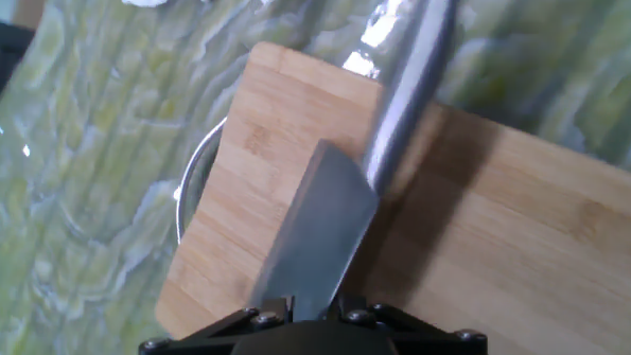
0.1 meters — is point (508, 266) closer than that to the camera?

No

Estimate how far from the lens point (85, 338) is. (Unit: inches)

17.6

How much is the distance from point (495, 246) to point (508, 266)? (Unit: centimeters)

1.1

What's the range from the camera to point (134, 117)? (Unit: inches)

16.9

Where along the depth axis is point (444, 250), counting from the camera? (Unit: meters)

0.258

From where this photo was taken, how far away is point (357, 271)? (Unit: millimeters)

285

